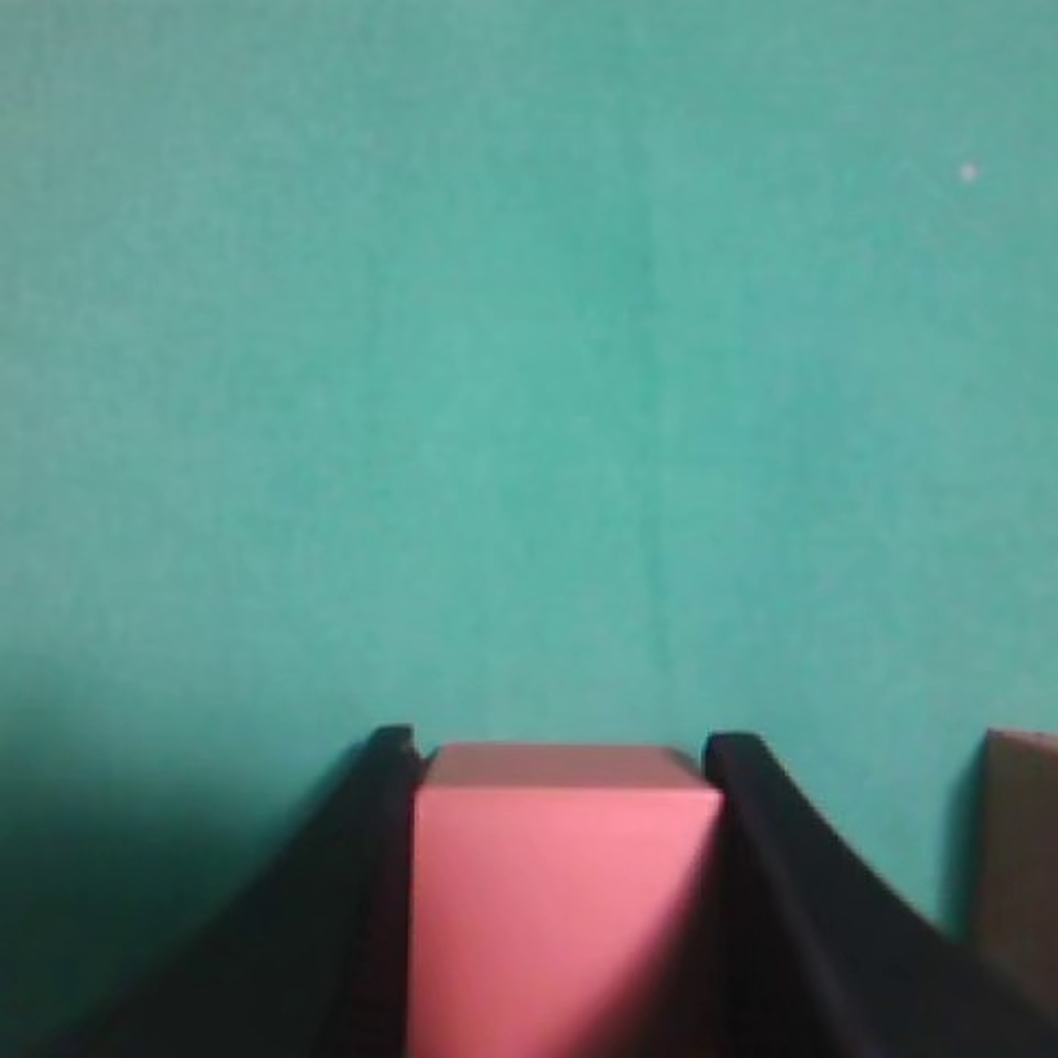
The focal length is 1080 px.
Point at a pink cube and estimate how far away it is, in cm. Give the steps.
Pixel: (560, 858)
Opposite edges: (413, 898), (709, 907)
Size in pixels = √((709 − 413)² + (907 − 898)²) = 296 px
Actual size ≈ 2.8 cm
Depth = focal length × actual size ÷ size in pixels = 1080 × 2.8 ÷ 296 = 10.2 cm
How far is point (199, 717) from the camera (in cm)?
13.2
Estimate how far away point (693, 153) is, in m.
0.140
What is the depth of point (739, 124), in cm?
14.1
